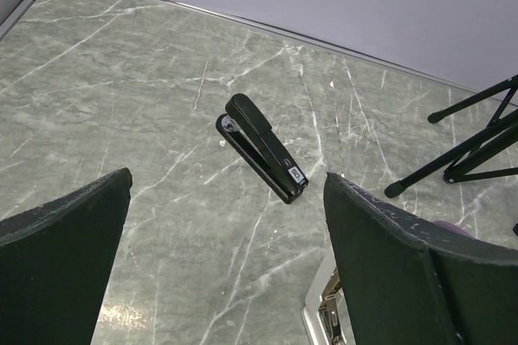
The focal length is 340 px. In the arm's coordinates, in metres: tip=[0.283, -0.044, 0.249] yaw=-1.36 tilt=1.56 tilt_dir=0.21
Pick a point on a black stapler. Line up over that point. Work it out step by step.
Black stapler: at (264, 153)
Where the gripper would land: (163, 304)
Offset right in the image ≈ 0.095 m
Offset up in the image ≈ 0.174 m
Image right, in the arm's axes = (cos(yaw), sin(yaw)) = (cos(-1.36), sin(-1.36)) = (0.209, -0.978)
Image up, in the arm's axes = (-sin(yaw), cos(yaw)) = (0.978, 0.209)
Move = offset right · image right + offset up · image up = 0.095 · (0.209, -0.978) + 0.174 · (0.978, 0.209) = (0.190, -0.057) m
Target = tip + move = (0.283, -0.044) + (0.190, -0.057) = (0.473, -0.101) m
Distance to move = √(0.190² + (-0.057)²) = 0.198 m
Already lined up (within 0.02 m)? 0.198 ≥ 0.02, so no
